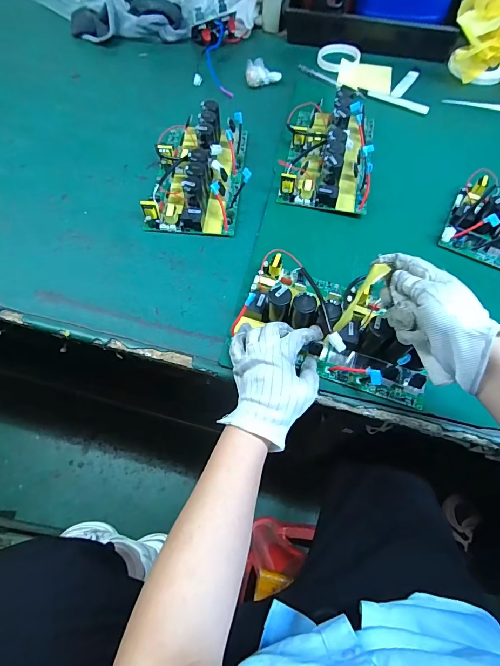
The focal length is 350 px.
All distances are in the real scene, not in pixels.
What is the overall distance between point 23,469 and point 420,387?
3.779ft

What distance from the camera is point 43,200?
0.55m

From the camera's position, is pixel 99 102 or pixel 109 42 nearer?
pixel 99 102

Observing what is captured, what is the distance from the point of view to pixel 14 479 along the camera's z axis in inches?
41.15

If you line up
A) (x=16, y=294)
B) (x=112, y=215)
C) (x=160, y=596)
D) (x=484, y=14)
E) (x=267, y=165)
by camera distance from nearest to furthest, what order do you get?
(x=160, y=596) < (x=16, y=294) < (x=112, y=215) < (x=267, y=165) < (x=484, y=14)

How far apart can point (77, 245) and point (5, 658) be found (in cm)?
47.4

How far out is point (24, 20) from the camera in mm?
788

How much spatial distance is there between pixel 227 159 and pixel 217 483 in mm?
517

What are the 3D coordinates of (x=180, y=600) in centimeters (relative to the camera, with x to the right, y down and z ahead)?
(-5.3, 20.4, 26.5)

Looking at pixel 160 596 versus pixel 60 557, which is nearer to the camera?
pixel 160 596

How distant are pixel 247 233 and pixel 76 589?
51.2 cm

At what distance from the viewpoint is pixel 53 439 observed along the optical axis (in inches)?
42.82

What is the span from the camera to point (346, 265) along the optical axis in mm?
518

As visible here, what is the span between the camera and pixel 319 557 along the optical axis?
1.566 feet

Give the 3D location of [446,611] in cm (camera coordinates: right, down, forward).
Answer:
(21.7, 30.8, 38.4)

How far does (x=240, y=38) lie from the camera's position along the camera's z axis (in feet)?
2.52

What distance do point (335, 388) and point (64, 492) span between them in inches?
38.85

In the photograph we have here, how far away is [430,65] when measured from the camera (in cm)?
74.0

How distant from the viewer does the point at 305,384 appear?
0.37 metres

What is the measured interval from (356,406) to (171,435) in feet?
2.53

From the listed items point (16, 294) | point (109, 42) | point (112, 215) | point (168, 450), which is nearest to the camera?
point (16, 294)

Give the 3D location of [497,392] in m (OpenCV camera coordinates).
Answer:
(0.220, 0.053, 0.309)

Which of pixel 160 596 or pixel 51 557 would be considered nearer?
pixel 160 596
